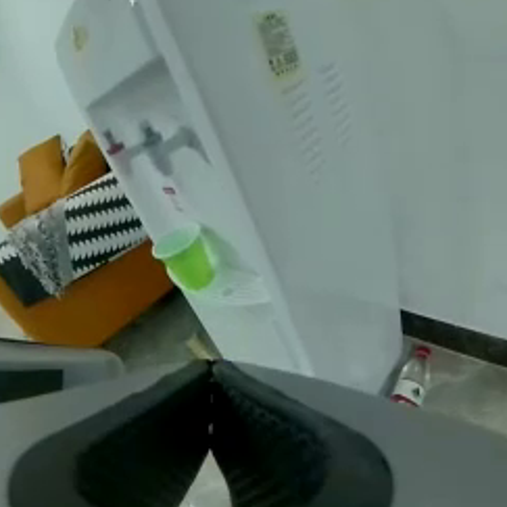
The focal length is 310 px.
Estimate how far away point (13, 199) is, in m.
2.082
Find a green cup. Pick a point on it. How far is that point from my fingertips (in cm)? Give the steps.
Where the fingertips would meet: pixel (196, 358), depth ≈ 10.7 cm
Green cup: pixel (184, 253), depth ≈ 39.7 cm
Ahead = object depth - fingertip depth = 39.7 - 10.7 = 29.0 cm
Right of the fingertips ≈ -3.3 cm
Down from the fingertips ≈ 0.2 cm
Total distance = √(ahead² + right² + down²) = √(29.0² + (-3.3)² + 0.2²) = 29.2 cm
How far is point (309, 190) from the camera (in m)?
0.350
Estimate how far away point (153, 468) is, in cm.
7.1
